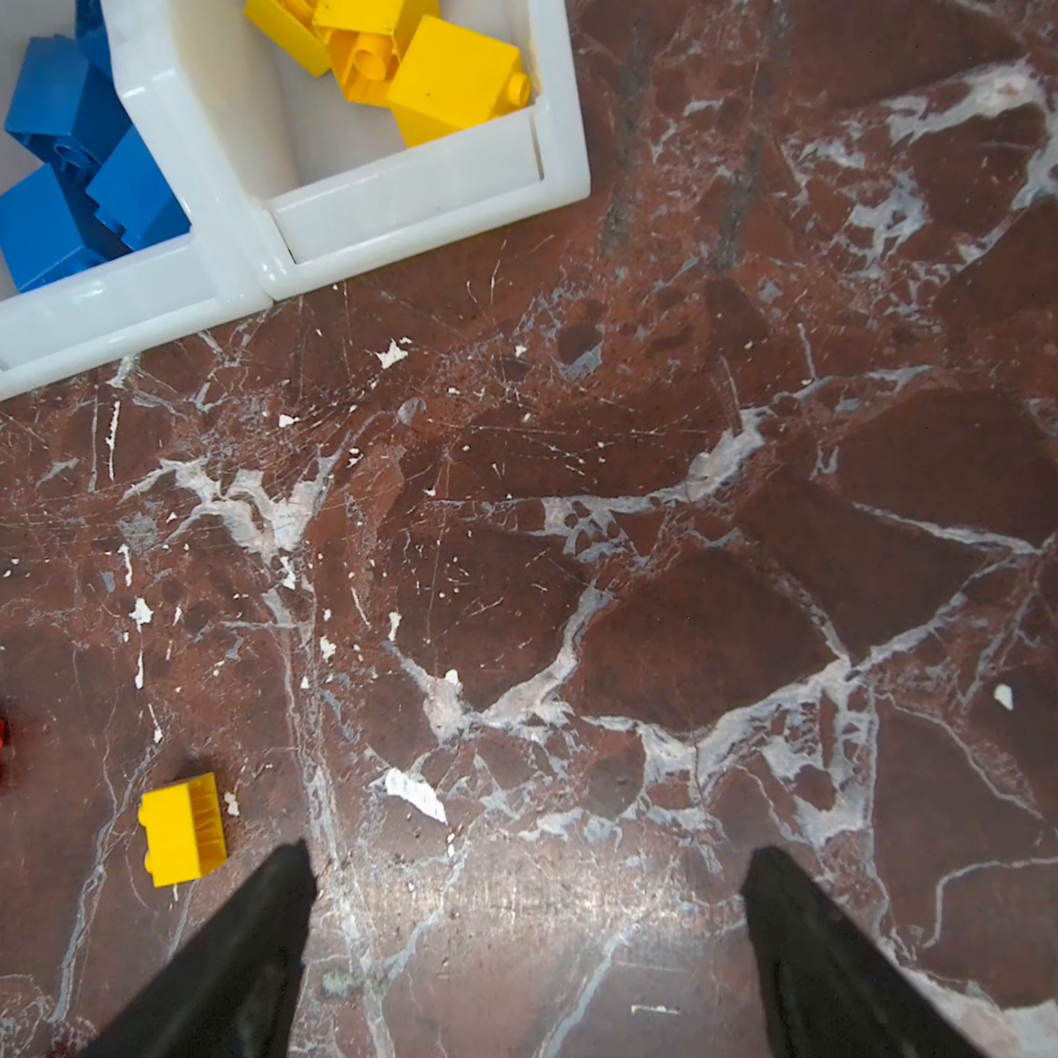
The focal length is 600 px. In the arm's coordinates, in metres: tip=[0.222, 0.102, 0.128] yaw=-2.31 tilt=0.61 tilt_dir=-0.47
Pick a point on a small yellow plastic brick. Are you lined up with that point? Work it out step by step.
Small yellow plastic brick: at (181, 809)
Where the gripper would land if it went straight down: (578, 723)
Gap right in the picture ≈ -0.144 m
Gap up in the picture ≈ -0.029 m
Picture right, in the arm's axes = (cos(yaw), sin(yaw)) = (cos(-2.31), sin(-2.31)) = (-0.674, -0.739)
Picture up, in the arm's axes = (-sin(yaw), cos(yaw)) = (0.739, -0.674)
Move = gap right * picture right + gap up * picture up = -0.144 * (-0.674, -0.739) + (-0.029) * (0.739, -0.674) = (0.076, 0.126) m
Goal = tip + move = (0.222, 0.102) + (0.076, 0.126) = (0.298, 0.228) m
Length of the move = sqrt(0.076^2 + 0.126^2) = 0.147 m
Lined up (within 0.02 m)? 0.147 >= 0.02, so no
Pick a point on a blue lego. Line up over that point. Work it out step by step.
Blue lego: at (51, 236)
Where the gripper would land if it went straight down: (578, 723)
Gap right in the picture ≈ -0.193 m
Gap up in the picture ≈ 0.170 m
Picture right, in the arm's axes = (cos(yaw), sin(yaw)) = (cos(-2.31), sin(-2.31)) = (-0.674, -0.739)
Picture up, in the arm's axes = (-sin(yaw), cos(yaw)) = (0.739, -0.674)
Move = gap right * picture right + gap up * picture up = -0.193 * (-0.674, -0.739) + 0.170 * (0.739, -0.674) = (0.256, 0.028) m
Goal = tip + move = (0.222, 0.102) + (0.256, 0.028) = (0.478, 0.130) m
Length of the move = sqrt(0.256^2 + 0.028^2) = 0.258 m
Lined up to begin with (within 0.02 m)? 0.258 >= 0.02, so no
